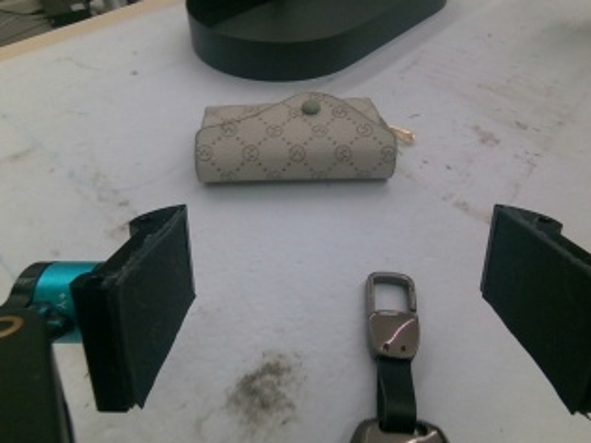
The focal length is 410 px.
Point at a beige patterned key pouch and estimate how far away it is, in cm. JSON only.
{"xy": [297, 141], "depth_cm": 21.8}
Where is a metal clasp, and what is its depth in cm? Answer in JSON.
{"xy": [393, 323], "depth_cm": 16.8}
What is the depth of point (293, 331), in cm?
17.3
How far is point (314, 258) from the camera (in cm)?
19.9
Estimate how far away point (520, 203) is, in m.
0.226
